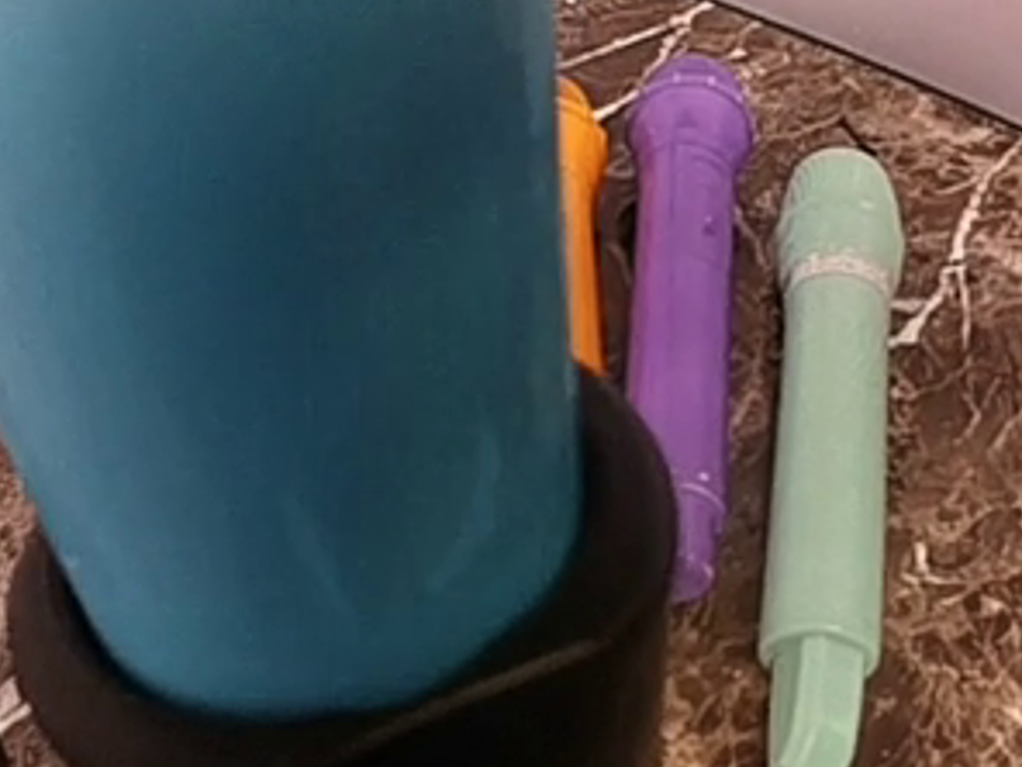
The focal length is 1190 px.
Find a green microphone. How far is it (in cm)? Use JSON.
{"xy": [837, 243], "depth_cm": 37.6}
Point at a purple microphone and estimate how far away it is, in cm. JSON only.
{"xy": [692, 133], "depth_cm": 41.3}
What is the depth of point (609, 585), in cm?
7.0
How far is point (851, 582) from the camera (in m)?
0.303
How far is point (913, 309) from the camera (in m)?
0.415
